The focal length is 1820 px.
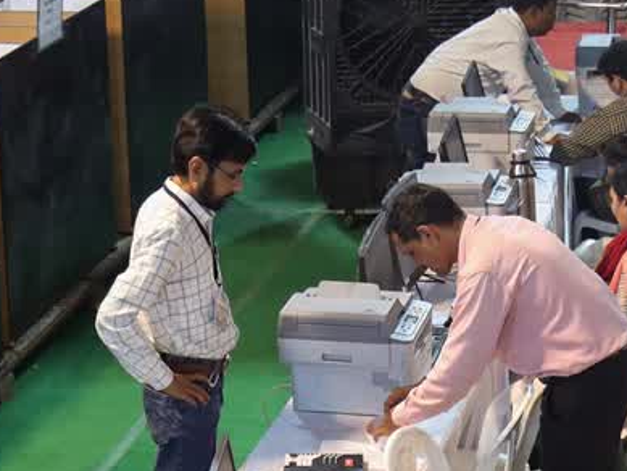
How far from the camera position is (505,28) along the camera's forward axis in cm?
772

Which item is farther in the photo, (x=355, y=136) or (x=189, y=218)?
(x=355, y=136)

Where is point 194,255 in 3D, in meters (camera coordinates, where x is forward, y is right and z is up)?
(4.94, -0.32, -0.05)

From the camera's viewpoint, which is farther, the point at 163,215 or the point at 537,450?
the point at 537,450

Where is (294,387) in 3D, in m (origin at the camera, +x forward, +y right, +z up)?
(5.19, -0.05, -0.43)

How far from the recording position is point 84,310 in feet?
27.1

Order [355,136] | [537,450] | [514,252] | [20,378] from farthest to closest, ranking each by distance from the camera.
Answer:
[355,136], [20,378], [537,450], [514,252]

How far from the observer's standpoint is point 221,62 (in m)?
10.9

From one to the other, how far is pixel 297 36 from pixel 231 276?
354cm

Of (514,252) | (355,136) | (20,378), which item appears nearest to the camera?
(514,252)

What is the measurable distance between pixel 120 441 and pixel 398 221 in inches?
97.7

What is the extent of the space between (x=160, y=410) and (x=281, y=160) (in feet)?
18.8

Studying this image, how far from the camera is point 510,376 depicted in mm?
5812

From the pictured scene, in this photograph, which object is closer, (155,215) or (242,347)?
(155,215)

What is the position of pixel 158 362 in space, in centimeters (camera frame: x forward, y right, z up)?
(495, -42, -34)

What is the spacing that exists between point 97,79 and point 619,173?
2.77 m

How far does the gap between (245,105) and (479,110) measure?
4060 millimetres

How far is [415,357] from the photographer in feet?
16.8

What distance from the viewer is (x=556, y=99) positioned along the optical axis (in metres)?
7.98

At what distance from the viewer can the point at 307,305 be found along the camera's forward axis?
5.15 m

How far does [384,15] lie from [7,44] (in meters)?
2.34

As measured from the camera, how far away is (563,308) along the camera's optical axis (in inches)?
192

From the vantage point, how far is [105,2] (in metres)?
8.36
